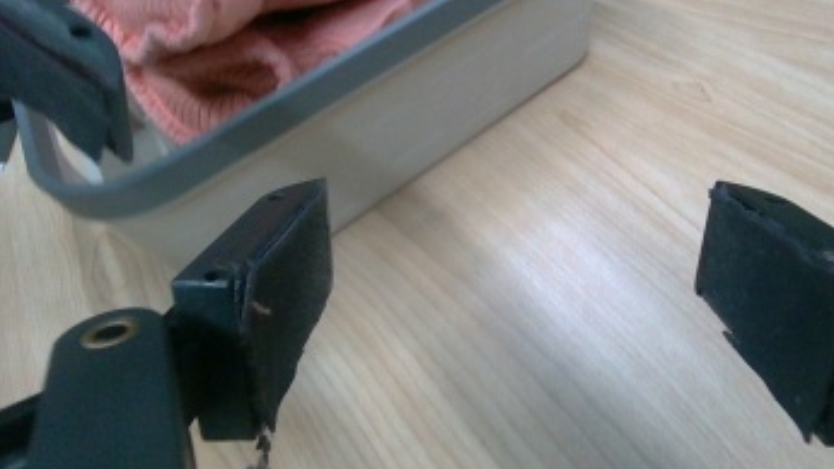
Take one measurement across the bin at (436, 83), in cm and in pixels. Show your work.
Physical size ~ 23.8 cm
Edges: (72, 209), (590, 7)
Apparent size = sqrt((590 - 72)**2 + (209 - 7)**2) = 556 px
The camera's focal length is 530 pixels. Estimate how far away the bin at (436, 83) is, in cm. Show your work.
Depth = focal length * physical size / apparent size = 530 * 23.8 / 556 = 22.7 cm
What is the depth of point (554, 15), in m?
0.253
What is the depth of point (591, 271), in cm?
21.7
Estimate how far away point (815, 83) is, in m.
0.261
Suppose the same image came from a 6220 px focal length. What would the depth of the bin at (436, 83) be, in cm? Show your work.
Depth = focal length * physical size / apparent size = 6220 * 23.8 / 556 = 266.3 cm
